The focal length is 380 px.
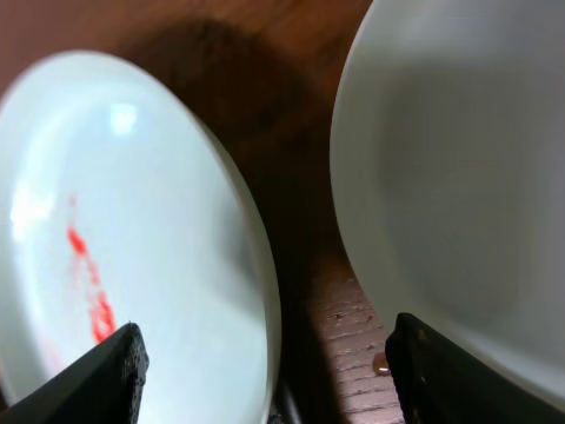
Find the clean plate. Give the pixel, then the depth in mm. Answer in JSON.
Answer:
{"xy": [497, 177], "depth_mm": 123}

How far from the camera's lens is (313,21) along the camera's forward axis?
15.2cm

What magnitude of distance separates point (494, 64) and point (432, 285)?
7.3 cm

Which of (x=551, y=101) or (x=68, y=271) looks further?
(x=68, y=271)

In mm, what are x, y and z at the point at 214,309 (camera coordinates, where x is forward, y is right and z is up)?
(165, -30, -42)

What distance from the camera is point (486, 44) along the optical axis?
0.408 feet

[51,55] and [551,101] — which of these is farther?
[51,55]

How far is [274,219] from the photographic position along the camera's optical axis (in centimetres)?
15.7

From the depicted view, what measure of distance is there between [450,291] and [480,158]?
0.044 metres

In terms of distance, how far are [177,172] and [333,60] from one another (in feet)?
0.268

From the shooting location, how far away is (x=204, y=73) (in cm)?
17.3

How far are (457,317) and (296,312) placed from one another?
0.057 m

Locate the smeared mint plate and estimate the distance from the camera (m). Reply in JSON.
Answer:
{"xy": [120, 271], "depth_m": 0.188}

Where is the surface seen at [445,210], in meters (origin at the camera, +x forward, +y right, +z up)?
(0.127, 0.053, 0.001)

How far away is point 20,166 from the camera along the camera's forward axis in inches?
8.27

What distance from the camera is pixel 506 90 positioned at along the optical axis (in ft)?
0.403

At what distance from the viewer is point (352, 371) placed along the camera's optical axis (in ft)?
0.470

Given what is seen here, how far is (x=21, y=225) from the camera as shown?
0.216 metres

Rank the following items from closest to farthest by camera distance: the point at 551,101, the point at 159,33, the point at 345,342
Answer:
the point at 551,101 → the point at 345,342 → the point at 159,33
